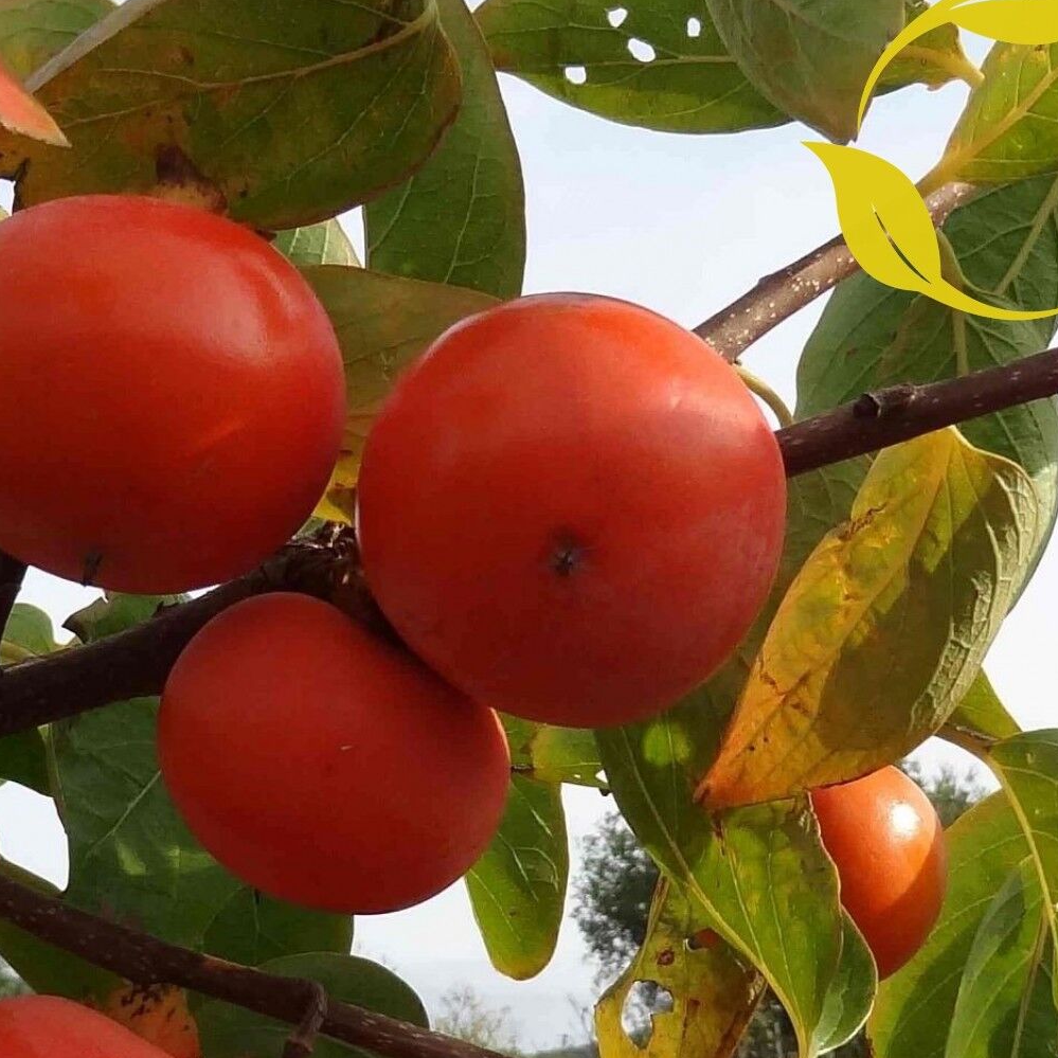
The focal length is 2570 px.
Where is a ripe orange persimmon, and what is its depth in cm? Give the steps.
Pixel: (571, 509)
Opposite edges: (438, 340), (703, 679)
Apparent size = sqrt((703 - 438)^2 + (679 - 340)^2) = 430 px
Actual size: about 6.7 cm
Depth = focal length * actual size / apparent size = 2570 * 6.7 / 430 = 40.0 cm
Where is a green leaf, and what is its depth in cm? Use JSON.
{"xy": [254, 84], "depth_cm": 41.7}
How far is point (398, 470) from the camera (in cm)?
40.7
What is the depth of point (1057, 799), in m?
0.558
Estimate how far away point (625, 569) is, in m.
0.398
